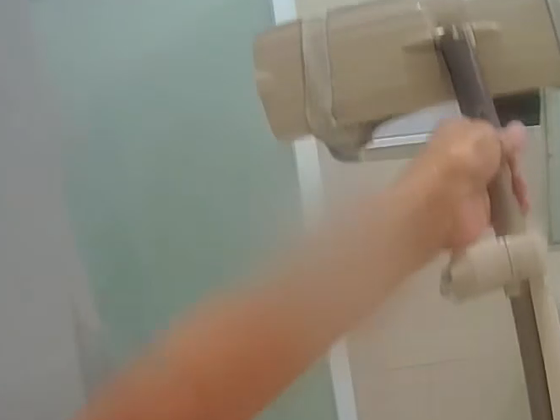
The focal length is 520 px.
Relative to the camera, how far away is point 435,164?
283 mm

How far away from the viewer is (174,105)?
1012mm

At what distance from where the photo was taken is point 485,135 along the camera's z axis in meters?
0.289

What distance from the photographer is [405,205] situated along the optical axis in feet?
0.911

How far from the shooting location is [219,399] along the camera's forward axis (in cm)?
24.7

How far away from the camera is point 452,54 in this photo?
0.361m

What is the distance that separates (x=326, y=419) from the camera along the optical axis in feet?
4.153
